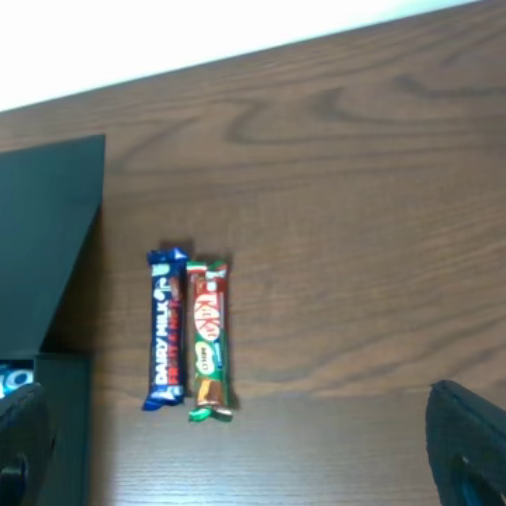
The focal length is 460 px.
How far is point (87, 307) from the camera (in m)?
0.46
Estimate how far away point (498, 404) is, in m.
0.34
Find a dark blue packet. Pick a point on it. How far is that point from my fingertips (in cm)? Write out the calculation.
Where the fingertips would meet: pixel (230, 418), depth ~ 9.5 cm
Dark blue packet: pixel (169, 259), depth ~ 42.9 cm
Ahead = object depth - fingertip depth = 42.9 - 9.5 = 33.4 cm
Right of the fingertips ~ -5.8 cm
Down from the fingertips ~ -2.7 cm
Straight-line distance = sqrt(ahead**2 + right**2 + down**2) = sqrt(33.4**2 + (-5.8)**2 + (-2.7)**2) = 34.0 cm
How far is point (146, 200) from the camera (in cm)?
47.4
